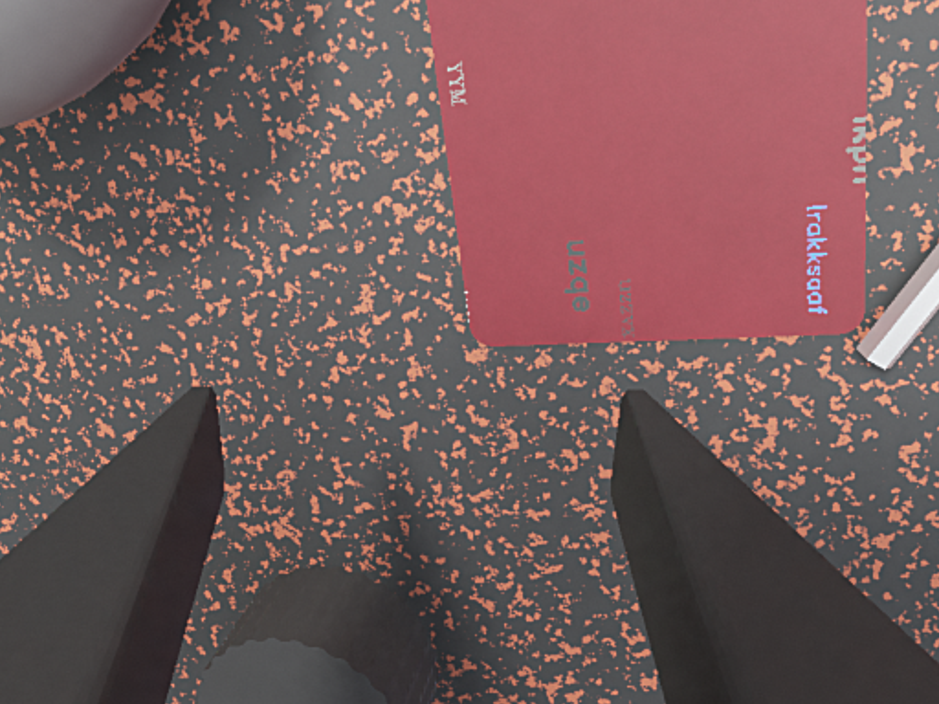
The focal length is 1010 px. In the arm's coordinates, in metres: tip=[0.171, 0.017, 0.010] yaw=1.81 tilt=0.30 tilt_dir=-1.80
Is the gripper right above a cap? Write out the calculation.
Cap: pixel (320, 679)
Where the gripper would land: (491, 313)
Gap right in the image ≈ -0.022 m
Gap up in the image ≈ -0.056 m
Image right, in the arm's axes = (cos(yaw), sin(yaw)) = (cos(1.81), sin(1.81)) = (-0.237, 0.972)
Image up, in the arm's axes = (-sin(yaw), cos(yaw)) = (-0.972, -0.237)
Move = gap right · image right + gap up · image up = -0.022 · (-0.237, 0.972) + (-0.056) · (-0.972, -0.237) = (0.060, -0.008) m
New position = tip + move = (0.171, 0.017) + (0.060, -0.008) = (0.231, 0.009) m
Length of the move = √(0.060² + (-0.008)²) = 0.061 m
Lined up (within 0.02 m)? 0.061 ≥ 0.02, so no
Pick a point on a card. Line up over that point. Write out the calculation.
Card: pixel (651, 110)
Where the gripper would land: (491, 313)
Gap right in the image ≈ 0.020 m
Gap up in the image ≈ 0.030 m
Image right, in the arm's axes = (cos(yaw), sin(yaw)) = (cos(1.81), sin(1.81)) = (-0.237, 0.972)
Image up, in the arm's axes = (-sin(yaw), cos(yaw)) = (-0.972, -0.237)
Move = gap right · image right + gap up · image up = 0.020 · (-0.237, 0.972) + 0.030 · (-0.972, -0.237) = (-0.034, 0.012) m
New position = tip + move = (0.171, 0.017) + (-0.034, 0.012) = (0.137, 0.029) m
Length of the move = √((-0.034)² + 0.012²) = 0.036 m
Lined up before moving (within 0.02 m)? 0.036 ≥ 0.02, so no
